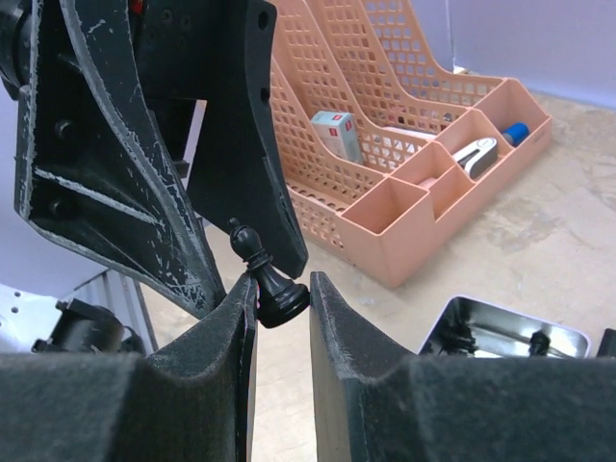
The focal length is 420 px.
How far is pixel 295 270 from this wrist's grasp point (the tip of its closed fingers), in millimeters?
29

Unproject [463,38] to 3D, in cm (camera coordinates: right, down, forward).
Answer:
(29.1, -36.2, 80.0)

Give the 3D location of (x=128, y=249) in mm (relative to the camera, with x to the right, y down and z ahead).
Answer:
(-64, 7, 145)

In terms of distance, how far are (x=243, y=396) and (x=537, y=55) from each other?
77.0 cm

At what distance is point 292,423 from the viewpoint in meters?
0.407

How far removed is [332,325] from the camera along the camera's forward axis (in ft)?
0.310

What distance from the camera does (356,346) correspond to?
8.2cm

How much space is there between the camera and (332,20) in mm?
630

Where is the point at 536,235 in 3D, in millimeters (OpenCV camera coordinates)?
(258, 5, 482)

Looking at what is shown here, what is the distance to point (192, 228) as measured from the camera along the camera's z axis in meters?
0.131

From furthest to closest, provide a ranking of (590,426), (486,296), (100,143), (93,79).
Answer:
(486,296), (100,143), (93,79), (590,426)

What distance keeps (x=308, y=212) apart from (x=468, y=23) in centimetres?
51.0

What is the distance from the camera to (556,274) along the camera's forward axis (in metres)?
0.438

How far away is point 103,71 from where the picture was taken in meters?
0.121

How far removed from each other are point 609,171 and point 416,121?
25.8 centimetres

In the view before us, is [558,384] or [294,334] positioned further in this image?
[294,334]

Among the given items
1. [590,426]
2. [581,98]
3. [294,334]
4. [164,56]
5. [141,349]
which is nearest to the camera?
[590,426]

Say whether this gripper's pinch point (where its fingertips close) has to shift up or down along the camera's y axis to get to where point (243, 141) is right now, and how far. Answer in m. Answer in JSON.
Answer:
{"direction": "up", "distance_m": 0.056}

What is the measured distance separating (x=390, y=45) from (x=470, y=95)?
0.147 metres

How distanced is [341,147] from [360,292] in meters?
0.214

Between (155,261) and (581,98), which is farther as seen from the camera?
(581,98)

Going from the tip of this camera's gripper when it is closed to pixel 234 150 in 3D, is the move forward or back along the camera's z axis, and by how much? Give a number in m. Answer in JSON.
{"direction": "forward", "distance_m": 0.034}

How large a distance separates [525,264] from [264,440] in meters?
0.329

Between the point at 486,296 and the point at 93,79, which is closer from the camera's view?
the point at 93,79

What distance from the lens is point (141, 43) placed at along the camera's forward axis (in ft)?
0.504

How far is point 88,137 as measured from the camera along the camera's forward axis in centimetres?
14.3

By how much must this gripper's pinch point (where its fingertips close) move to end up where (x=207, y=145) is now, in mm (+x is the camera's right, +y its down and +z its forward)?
(-38, -57, 42)
